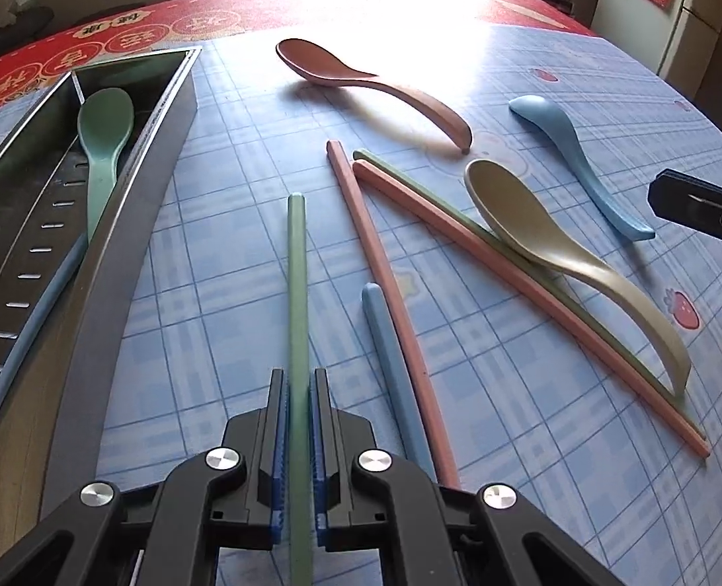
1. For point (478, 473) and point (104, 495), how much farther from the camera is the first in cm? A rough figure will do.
6 centimeters.
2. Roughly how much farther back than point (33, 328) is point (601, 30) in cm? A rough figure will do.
121 centimeters.
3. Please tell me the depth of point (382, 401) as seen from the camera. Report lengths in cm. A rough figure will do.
13 centimeters.
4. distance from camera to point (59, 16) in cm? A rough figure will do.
71 centimeters.
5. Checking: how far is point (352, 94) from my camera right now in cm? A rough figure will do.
24 centimeters.
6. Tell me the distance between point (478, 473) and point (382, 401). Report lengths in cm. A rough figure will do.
4 centimeters.
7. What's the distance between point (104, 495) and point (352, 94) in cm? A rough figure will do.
25 centimeters.
